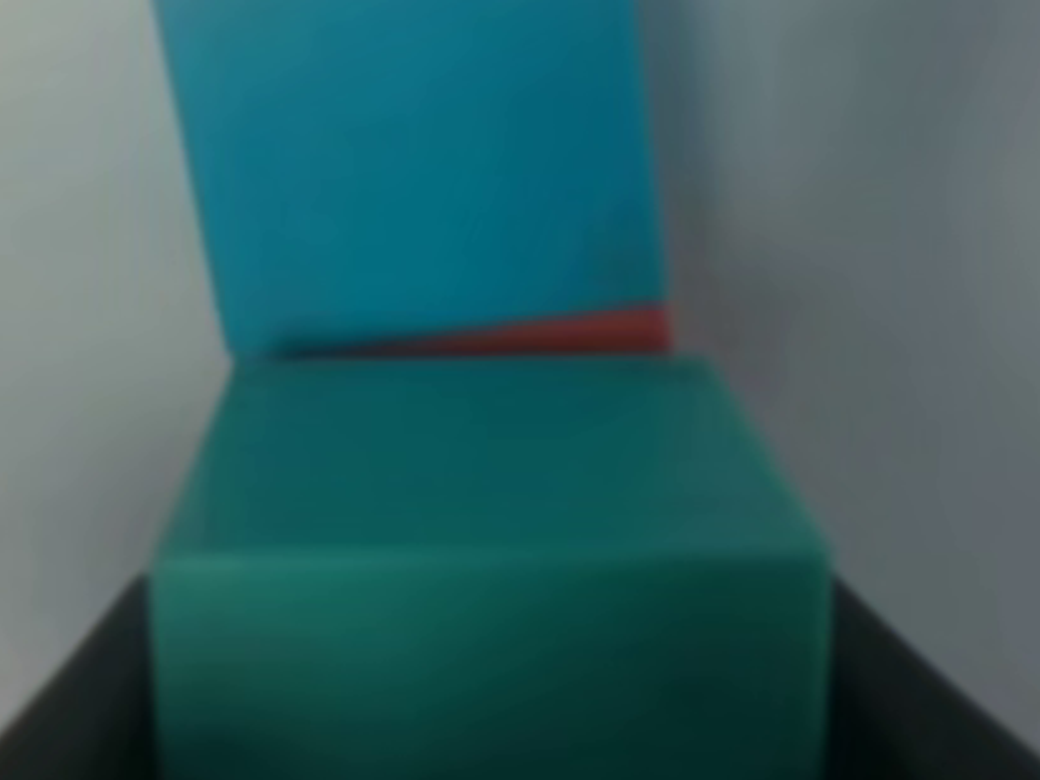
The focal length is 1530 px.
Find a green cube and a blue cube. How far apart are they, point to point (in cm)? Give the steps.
Green cube: at (488, 624), depth ~ 11.4 cm
Blue cube: at (402, 94), depth ~ 14.4 cm
Gap in the image plane ~ 4.3 cm
Depth gap = 14.4 - 11.4 = 3.0 cm
Total distance = sqrt(gap in the image plane**2 + depth gap**2) = sqrt(4.3**2 + 3.0**2) = 5.2 cm
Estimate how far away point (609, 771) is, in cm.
11.6
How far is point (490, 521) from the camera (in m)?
0.12
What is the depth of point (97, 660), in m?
0.12
